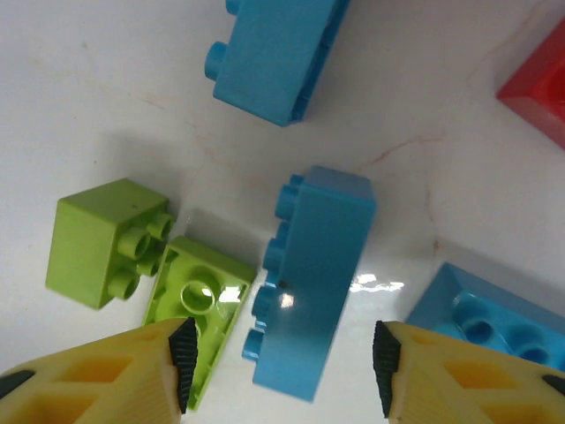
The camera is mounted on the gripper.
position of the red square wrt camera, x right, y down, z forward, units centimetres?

6.0, -2.8, 8.1

